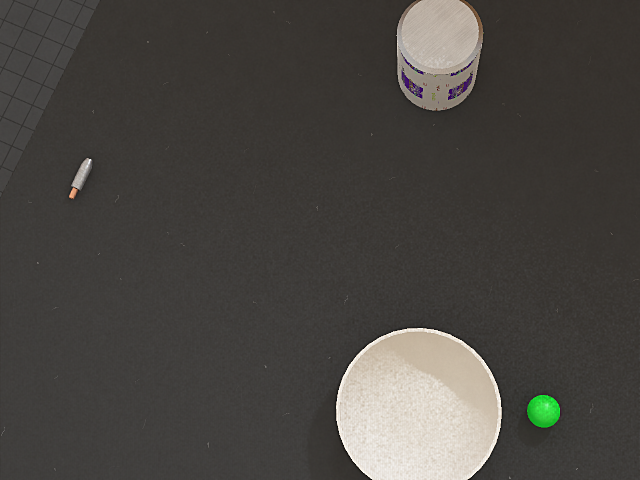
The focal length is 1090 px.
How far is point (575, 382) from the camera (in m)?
0.976
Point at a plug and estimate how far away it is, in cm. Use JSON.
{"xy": [81, 177], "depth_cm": 103.8}
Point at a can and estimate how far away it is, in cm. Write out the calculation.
Pixel: (438, 52)
Edge pixels: (397, 55), (479, 55)
Apparent size = 479 - 397 = 82 px
Actual size ≈ 7.0 cm
Distance = focal length * actual size / apparent size = 1090 * 7.0 / 82 = 93.0 cm
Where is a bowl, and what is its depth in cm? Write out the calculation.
Pixel: (418, 408)
Edge pixels: (336, 404), (500, 404)
Apparent size = 500 - 336 = 164 px
Actual size ≈ 14.2 cm
Distance = focal length * actual size / apparent size = 1090 * 14.2 / 164 = 94.4 cm
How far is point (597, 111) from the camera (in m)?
1.021
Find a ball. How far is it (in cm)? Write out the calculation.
Pixel: (543, 411)
Edge pixels: (527, 411), (559, 411)
Apparent size = 559 - 527 = 32 px
Actual size ≈ 2.7 cm
Distance = focal length * actual size / apparent size = 1090 * 2.7 / 32 = 92.0 cm
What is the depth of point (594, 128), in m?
1.018
